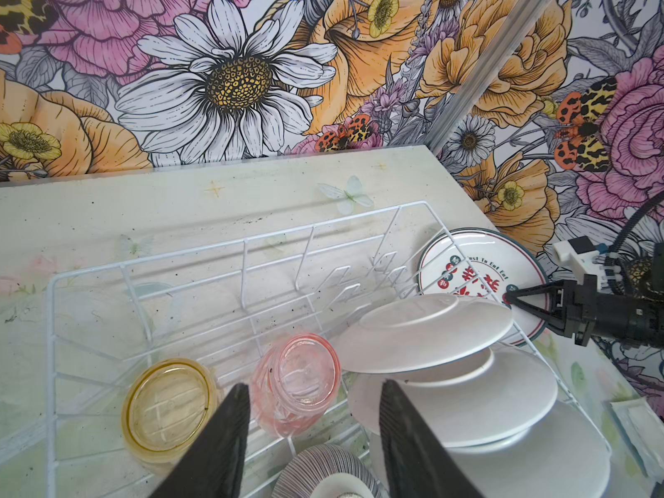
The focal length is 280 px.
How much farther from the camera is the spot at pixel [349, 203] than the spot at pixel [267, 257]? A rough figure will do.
12 cm
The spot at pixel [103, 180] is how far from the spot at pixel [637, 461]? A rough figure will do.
89 cm
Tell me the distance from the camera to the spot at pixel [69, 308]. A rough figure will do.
30 cm
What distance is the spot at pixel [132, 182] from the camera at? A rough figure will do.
41 cm
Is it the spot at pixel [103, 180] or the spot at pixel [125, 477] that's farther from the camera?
The spot at pixel [103, 180]
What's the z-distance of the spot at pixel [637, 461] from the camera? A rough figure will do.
46 cm
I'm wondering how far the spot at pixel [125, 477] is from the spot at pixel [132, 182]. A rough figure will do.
35 cm
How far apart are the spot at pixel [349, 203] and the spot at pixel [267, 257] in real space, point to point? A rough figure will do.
20 cm
